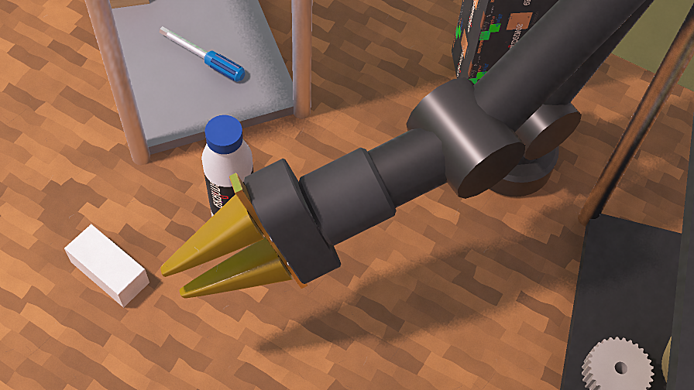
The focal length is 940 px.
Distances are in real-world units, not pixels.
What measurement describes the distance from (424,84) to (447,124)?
291mm

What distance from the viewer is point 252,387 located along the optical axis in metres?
0.800

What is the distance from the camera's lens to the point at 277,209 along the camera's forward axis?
659mm

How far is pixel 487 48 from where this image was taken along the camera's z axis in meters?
0.877

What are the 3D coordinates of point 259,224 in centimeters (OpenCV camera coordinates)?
(-6.4, 2.2, 68.4)

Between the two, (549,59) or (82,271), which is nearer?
(549,59)

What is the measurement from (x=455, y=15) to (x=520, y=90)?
0.346 m

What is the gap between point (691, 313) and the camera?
508 millimetres

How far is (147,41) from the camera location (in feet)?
3.145

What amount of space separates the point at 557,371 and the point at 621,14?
0.312 m

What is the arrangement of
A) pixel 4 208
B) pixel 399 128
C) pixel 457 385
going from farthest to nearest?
pixel 399 128, pixel 4 208, pixel 457 385

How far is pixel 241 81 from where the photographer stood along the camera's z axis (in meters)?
0.939

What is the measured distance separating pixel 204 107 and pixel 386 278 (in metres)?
0.247

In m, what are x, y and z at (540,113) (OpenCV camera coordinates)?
(0.165, -0.070, 0.806)

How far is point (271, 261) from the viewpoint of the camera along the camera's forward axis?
28.02 inches

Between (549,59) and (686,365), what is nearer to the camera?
(686,365)

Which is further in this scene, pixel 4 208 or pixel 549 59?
pixel 4 208

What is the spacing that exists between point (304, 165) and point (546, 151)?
0.230 m

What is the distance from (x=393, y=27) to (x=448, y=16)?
0.063m

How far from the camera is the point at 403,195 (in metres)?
0.690

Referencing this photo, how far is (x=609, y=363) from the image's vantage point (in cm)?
78.5

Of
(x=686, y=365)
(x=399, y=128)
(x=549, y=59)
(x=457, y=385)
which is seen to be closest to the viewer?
(x=686, y=365)

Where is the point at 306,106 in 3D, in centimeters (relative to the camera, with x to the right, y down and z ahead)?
(-4.0, -8.7, 91.9)
